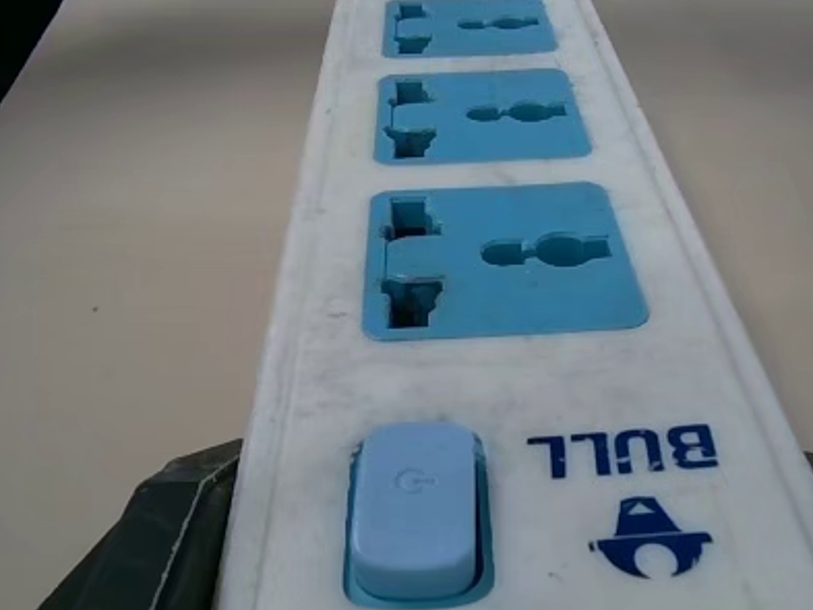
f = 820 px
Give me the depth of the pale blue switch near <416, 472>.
Around 2.8 in.
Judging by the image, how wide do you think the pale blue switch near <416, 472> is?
Around 0.4 in.
